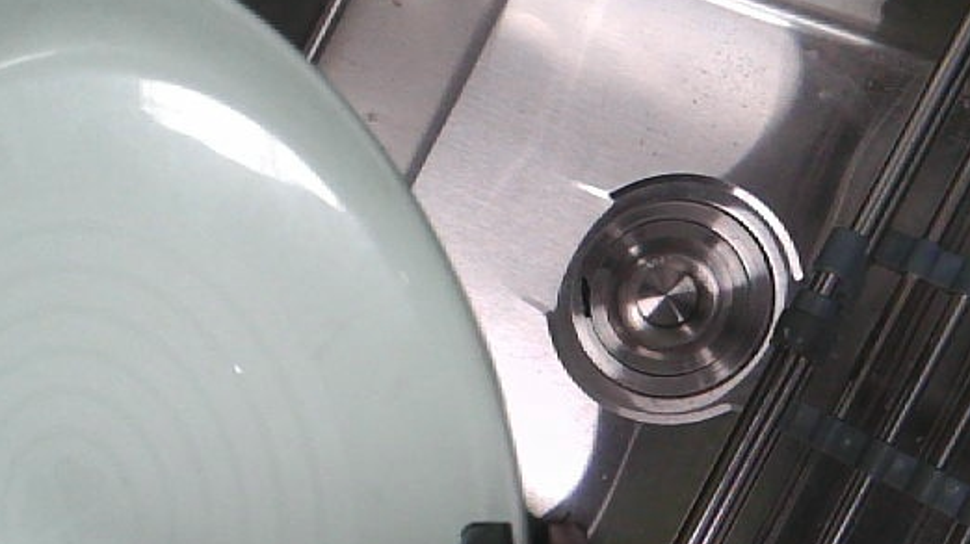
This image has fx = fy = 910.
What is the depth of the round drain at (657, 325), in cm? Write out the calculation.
Actual size ≈ 13.5 cm
Opposite edges: (615, 411), (729, 184)
Apparent size = sqrt((729 - 615)^2 + (411 - 184)^2) = 254 px
Distance from the camera = focal length * actual size / apparent size = 910 * 13.5 / 254 = 48.4 cm
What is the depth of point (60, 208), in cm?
15.1
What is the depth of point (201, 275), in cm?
14.5
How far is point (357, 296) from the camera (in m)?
0.137
